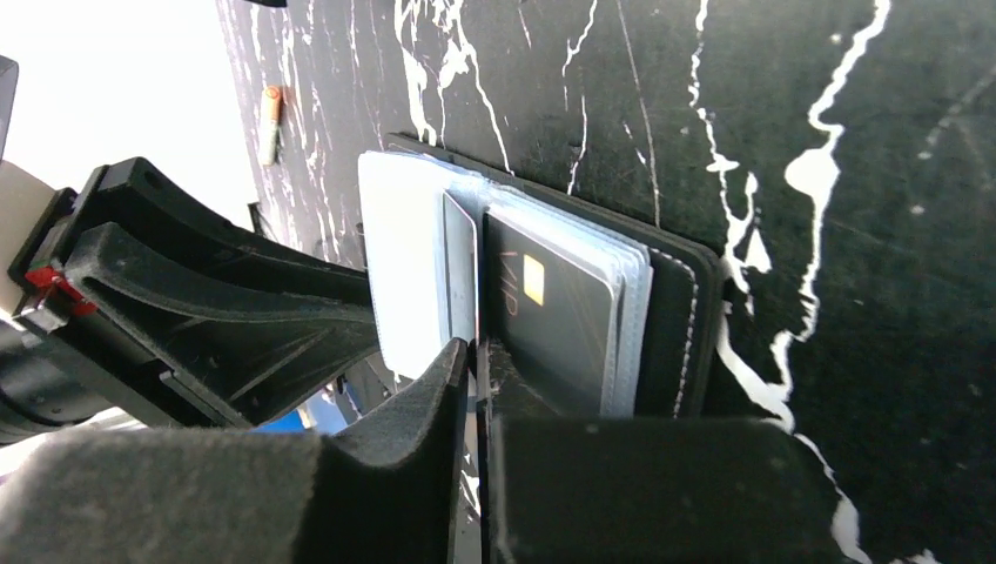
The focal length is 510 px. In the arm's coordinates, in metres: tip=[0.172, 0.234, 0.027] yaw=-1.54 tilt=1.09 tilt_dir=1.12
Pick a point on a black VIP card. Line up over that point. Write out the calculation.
Black VIP card: pixel (551, 302)
Going straight down, the gripper lands at: (486, 343)
Error right in the image ≈ 0.025 m
Error up in the image ≈ 0.023 m
Image right, in the arm's axes = (cos(yaw), sin(yaw)) = (cos(-1.54), sin(-1.54)) = (0.031, -1.000)
Image up, in the arm's axes = (-sin(yaw), cos(yaw)) = (1.000, 0.031)
Move = error right × image right + error up × image up = 0.025 × (0.031, -1.000) + 0.023 × (1.000, 0.031) = (0.024, -0.024) m
New position = tip + move = (0.172, 0.234) + (0.024, -0.024) = (0.196, 0.210) m
Distance to move = √(0.024² + (-0.024)²) = 0.034 m
Lined up before the move (within 0.02 m)? 0.034 ≥ 0.02, so no
